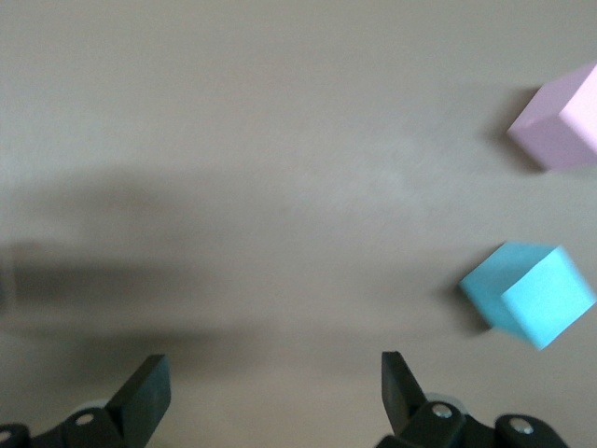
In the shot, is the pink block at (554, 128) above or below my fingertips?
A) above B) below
A)
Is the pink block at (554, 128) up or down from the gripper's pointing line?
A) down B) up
B)
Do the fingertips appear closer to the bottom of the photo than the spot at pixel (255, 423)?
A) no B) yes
A)
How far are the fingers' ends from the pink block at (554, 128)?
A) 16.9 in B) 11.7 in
B)
